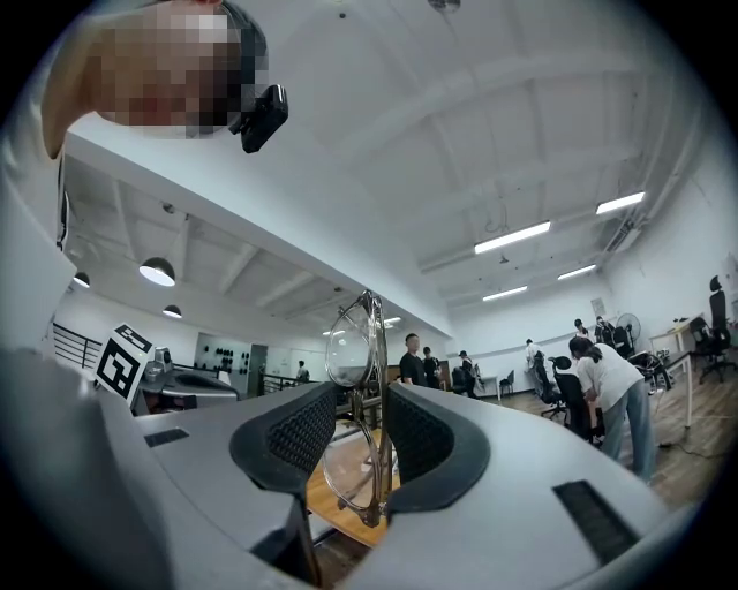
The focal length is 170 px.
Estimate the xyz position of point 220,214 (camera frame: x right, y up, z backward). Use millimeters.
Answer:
(-951, 532, -890)

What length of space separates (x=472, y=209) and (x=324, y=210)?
2.541 m

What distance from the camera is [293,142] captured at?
1476 mm

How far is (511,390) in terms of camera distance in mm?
4020

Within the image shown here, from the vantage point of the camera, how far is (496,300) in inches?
193.04

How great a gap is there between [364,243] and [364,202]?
845 millimetres

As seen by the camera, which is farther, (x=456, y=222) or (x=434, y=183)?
(x=456, y=222)

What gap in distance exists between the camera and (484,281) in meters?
4.573

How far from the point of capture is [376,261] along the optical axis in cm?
228.2

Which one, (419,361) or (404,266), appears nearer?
(419,361)

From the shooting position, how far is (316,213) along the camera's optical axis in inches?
61.10

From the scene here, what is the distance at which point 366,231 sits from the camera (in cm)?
226.6

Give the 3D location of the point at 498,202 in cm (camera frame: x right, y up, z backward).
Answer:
(228.6, 162.3, -238.6)

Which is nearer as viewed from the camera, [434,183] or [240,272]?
[434,183]

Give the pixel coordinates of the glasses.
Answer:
[356, 409]

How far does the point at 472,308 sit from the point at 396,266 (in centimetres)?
410.9

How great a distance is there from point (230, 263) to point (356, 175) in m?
3.803

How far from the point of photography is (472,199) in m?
2.444
